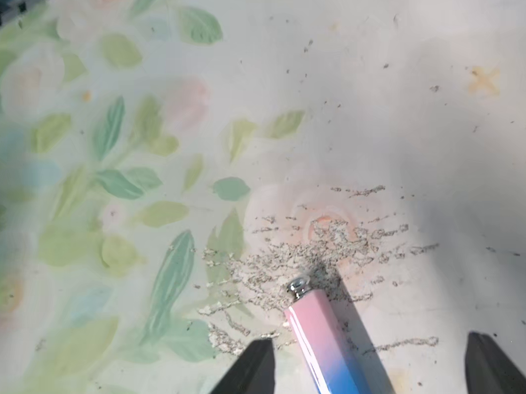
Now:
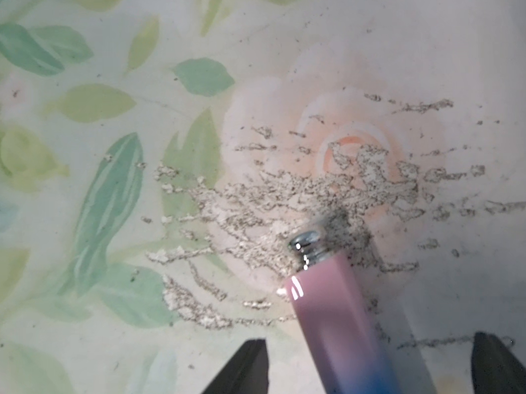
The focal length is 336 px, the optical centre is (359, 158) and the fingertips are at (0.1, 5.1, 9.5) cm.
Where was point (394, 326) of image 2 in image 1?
[359, 338]
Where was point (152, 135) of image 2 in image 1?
[199, 229]
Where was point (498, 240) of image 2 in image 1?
[421, 271]
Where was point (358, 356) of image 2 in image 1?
[335, 359]
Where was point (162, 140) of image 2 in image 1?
[206, 232]
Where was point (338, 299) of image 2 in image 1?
[319, 318]
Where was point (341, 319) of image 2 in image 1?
[322, 333]
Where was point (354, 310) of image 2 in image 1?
[330, 326]
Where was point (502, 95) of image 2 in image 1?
[414, 179]
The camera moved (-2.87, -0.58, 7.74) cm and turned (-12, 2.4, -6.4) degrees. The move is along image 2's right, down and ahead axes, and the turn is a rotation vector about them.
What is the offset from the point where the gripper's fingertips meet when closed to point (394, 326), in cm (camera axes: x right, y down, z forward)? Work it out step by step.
Match in image 1: (359, 338)
Lens distortion: small, but non-square pixels can throw off triangulation
Depth ≈ 12.3 cm
Right of the camera ≈ 1.2 cm
Down from the camera ≈ 5.7 cm
Offset = (right, down, depth) - fingertips = (1.2, 5.7, 12.3) - (0.1, 5.1, 9.5) = (1.1, 0.6, 2.8) cm
Between the fingers? no
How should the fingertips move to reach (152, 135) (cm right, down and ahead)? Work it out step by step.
Match in image 1: (199, 229)
Lens distortion: small
Without the rotation = (199, 229) rotated by (12, -2.4, 6.4) degrees = (181, 139)
Disparity in x = 181 - 152 = 29 px
Pixels from centre = 181 - 359 = -178 px
Depth = (focal length · move right - pixels from centre · move ahead) / disparity = (336 · (-2.87) - (-178) · 7.74) / 29 = (-964.32 - (-1377.72)) / 29 = 413.4 / 29 = 14.3 cm
Right of the camera = (x - centre x) · depth / focal length = (152 - 359) · 14.3 / 336 = -8.8 cm
Down from the camera = (y - centre y) · depth / focal length = (135 - 158) · 14.3 / 336 = -1.0 cm
Offset = (right, down, depth) - fingertips = (-8.8, -1.0, 14.3) - (0.1, 5.1, 9.5) = (-8.9, -6.1, 4.8) cm
Between the fingers? no
